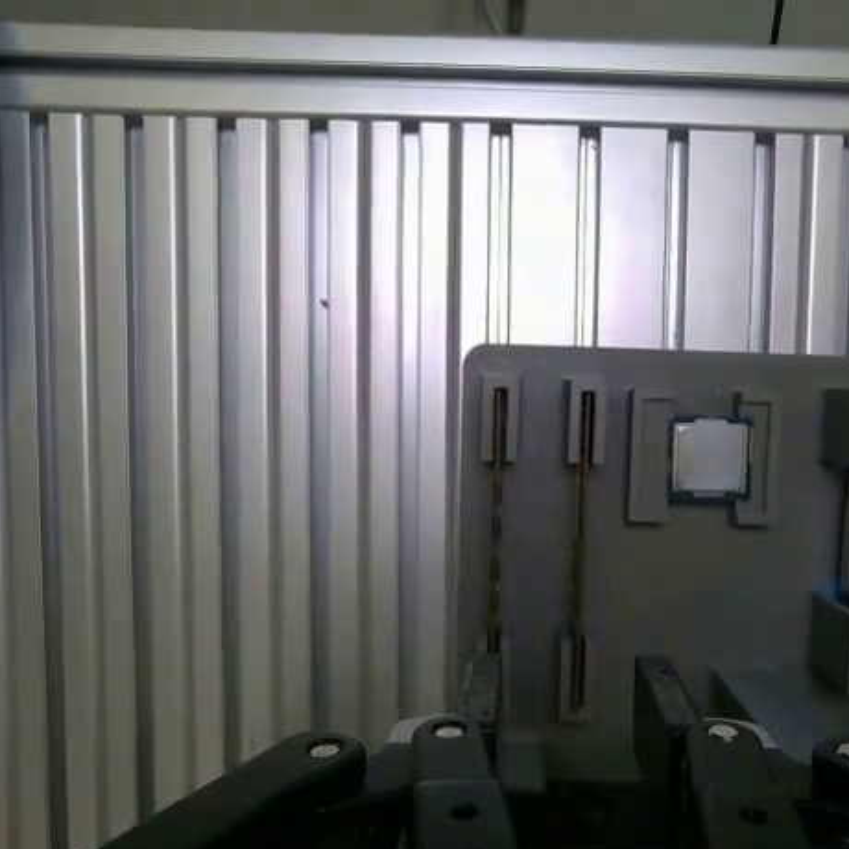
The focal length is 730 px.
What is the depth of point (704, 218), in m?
0.324
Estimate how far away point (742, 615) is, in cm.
32.8
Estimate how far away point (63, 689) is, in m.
0.332
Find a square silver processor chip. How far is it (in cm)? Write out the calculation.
Pixel: (711, 447)
Endpoints: (709, 497), (711, 419)
Span in pixels = sqrt((711 - 709)^2 + (497 - 419)^2) = 78 px
Real span ≈ 3.3 cm
Distance from the camera = focal length * real span / span in pixels = 730 * 3.3 / 78 = 30.9 cm
